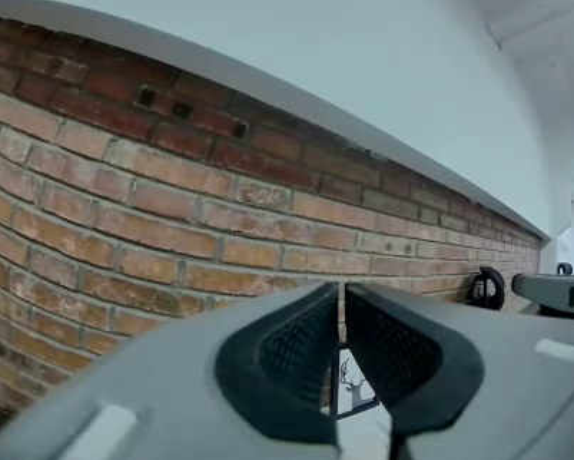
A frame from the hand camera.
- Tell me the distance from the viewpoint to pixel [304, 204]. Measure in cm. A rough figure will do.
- 47 cm
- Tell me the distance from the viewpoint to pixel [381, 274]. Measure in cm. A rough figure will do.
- 56 cm
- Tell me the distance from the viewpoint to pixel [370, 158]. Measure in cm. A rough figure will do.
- 53 cm
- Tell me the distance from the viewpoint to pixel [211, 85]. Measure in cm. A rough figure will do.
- 38 cm
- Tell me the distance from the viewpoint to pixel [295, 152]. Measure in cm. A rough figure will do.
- 46 cm
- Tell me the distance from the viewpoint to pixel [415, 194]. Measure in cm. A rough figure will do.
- 60 cm
